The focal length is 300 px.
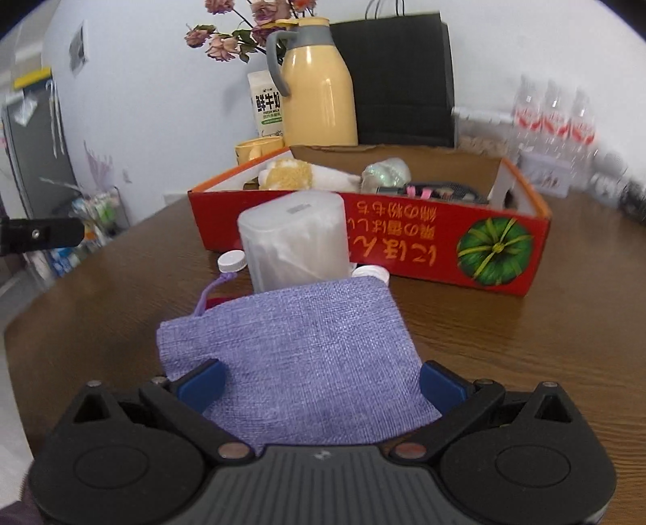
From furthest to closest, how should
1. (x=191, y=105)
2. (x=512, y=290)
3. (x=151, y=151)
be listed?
(x=151, y=151) > (x=191, y=105) > (x=512, y=290)

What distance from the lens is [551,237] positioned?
0.281 m

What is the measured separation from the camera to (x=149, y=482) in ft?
0.133

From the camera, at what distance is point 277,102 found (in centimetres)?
55.9

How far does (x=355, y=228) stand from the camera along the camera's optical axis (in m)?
0.229

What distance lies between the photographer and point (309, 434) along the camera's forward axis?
137 millimetres

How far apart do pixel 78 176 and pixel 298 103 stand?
7.922 ft

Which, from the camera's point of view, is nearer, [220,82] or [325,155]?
[325,155]

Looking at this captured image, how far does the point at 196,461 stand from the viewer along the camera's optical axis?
50 mm

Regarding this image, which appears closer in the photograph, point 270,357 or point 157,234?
point 270,357

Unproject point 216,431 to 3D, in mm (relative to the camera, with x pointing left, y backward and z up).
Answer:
(25, -62, -33)

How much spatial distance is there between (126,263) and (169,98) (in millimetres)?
953

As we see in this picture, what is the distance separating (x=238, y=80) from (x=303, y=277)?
0.877 meters

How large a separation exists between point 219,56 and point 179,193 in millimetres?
811

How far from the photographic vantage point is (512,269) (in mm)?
195

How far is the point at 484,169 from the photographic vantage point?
34.2 centimetres

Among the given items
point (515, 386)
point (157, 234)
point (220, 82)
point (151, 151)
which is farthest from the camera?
point (151, 151)

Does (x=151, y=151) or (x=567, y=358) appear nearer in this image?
(x=567, y=358)

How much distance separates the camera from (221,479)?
45mm

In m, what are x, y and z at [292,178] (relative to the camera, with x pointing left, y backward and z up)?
(0.033, -0.301, 0.119)

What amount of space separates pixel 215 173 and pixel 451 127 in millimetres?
835

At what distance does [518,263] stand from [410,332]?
99 millimetres

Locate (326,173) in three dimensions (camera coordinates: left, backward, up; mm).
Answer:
(-4, -346, 143)
